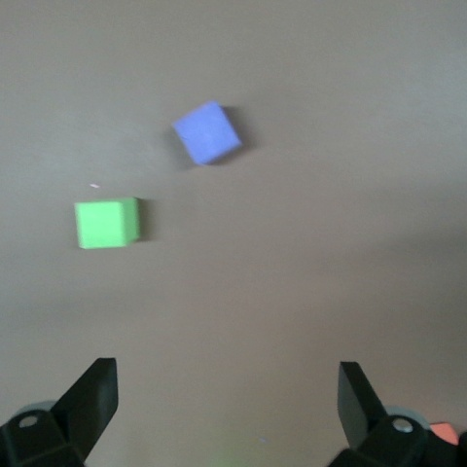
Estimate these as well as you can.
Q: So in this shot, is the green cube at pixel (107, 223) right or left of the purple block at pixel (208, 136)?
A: left
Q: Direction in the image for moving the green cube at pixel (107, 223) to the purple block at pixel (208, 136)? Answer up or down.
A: up
